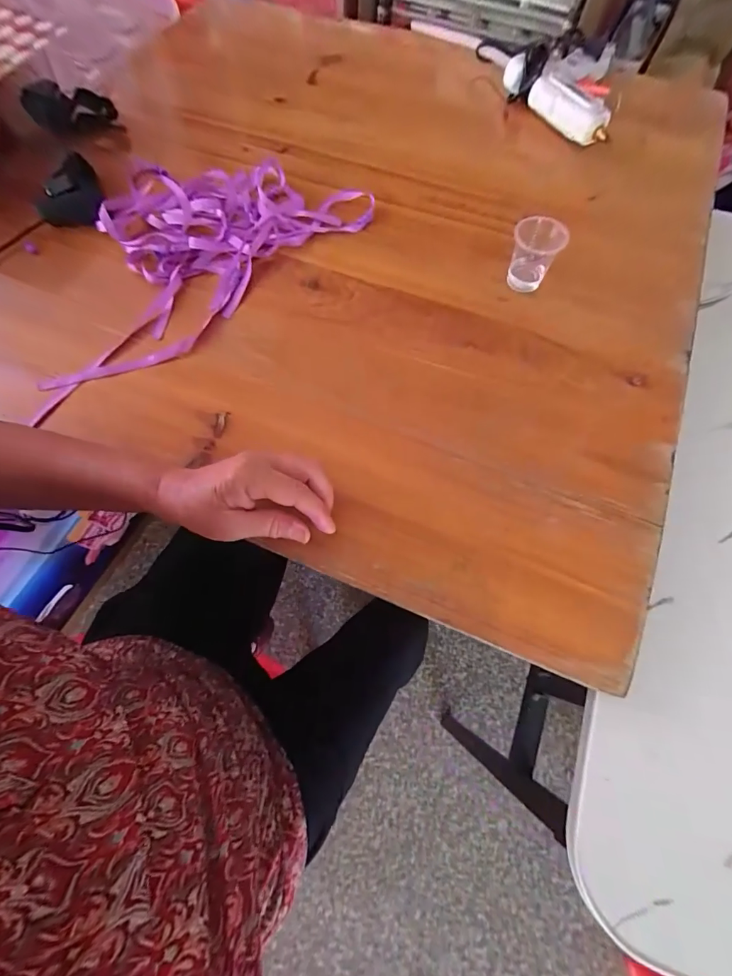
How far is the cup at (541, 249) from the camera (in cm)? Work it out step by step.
Edge pixels: (542, 215), (529, 293)
True span ≈ 8.0 cm
Span in pixels = √((542 − 529)² + (293 − 215)²) = 79 px
Focal length ≈ 410 px
Depth = focal length × true span / span in pixels = 410 × 8.0 / 79 = 41.5 cm
